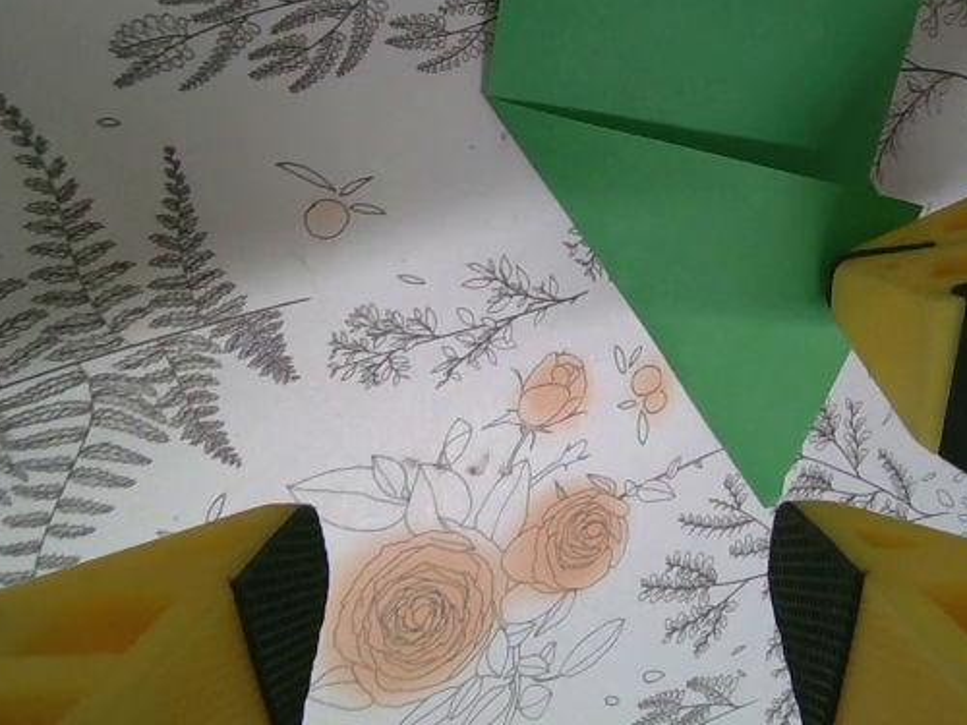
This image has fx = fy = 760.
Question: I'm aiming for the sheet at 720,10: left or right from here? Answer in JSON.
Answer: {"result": "right"}

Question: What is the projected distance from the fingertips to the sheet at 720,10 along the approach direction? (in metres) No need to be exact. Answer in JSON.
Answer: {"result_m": 0.10}

